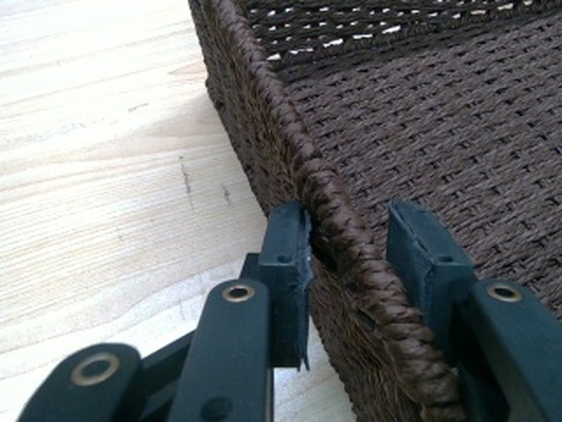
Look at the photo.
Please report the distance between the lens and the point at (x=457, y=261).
7.5 centimeters
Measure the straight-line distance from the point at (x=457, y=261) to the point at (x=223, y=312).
4.7 centimeters
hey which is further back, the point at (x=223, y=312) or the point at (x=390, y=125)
the point at (x=390, y=125)
